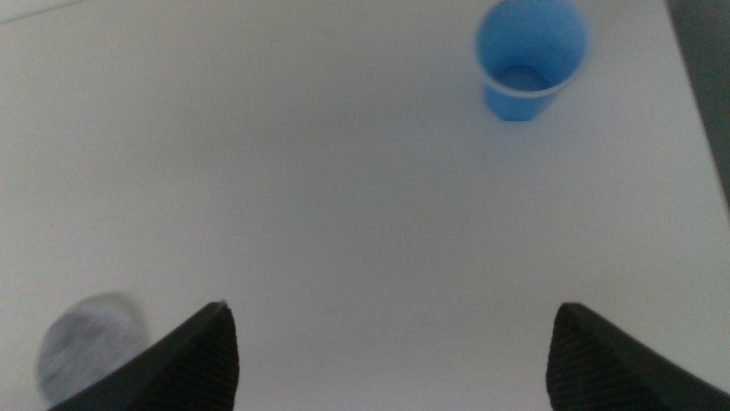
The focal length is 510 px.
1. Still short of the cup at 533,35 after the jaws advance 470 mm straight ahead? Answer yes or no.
No
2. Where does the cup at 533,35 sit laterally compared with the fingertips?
Right: 106 mm
